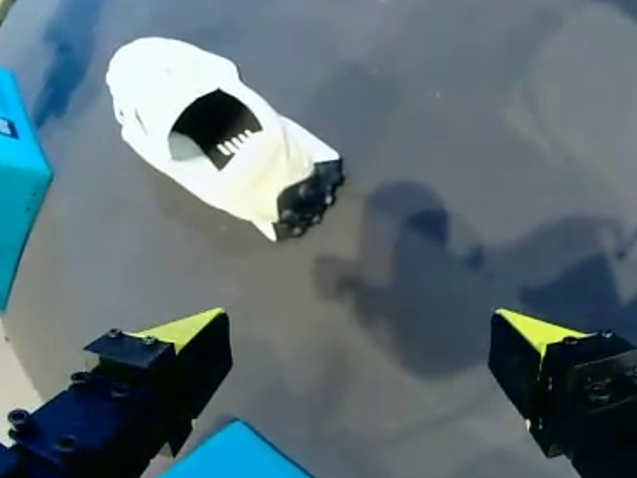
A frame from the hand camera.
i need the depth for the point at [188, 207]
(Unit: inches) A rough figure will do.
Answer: 14in
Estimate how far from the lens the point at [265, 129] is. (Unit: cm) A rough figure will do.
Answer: 23cm
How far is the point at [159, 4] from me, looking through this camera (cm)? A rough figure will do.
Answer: 39cm
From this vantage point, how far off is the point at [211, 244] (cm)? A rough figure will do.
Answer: 35cm
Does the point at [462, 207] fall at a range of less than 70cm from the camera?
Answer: yes
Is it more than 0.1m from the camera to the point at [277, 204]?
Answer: yes
